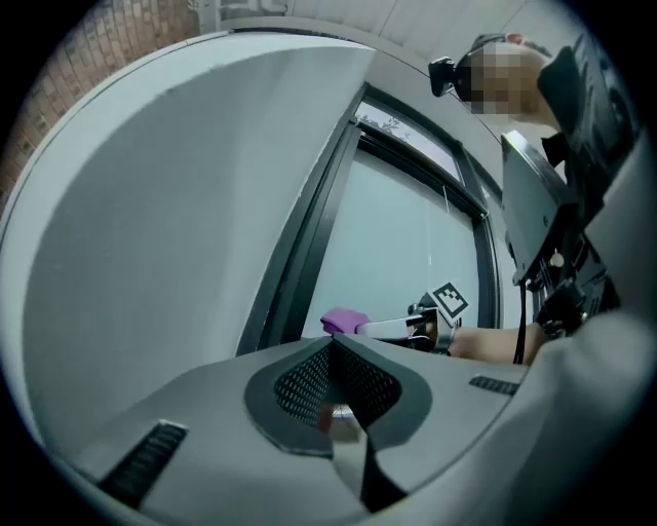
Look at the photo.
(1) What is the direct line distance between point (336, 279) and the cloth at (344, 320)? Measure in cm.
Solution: 15.4 cm
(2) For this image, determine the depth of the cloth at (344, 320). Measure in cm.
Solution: 25.0 cm
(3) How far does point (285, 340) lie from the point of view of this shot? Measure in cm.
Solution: 25.8 cm
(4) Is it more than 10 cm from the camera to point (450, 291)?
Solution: Yes
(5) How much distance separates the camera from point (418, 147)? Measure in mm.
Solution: 801 mm
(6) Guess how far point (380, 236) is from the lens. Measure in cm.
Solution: 47.2 cm
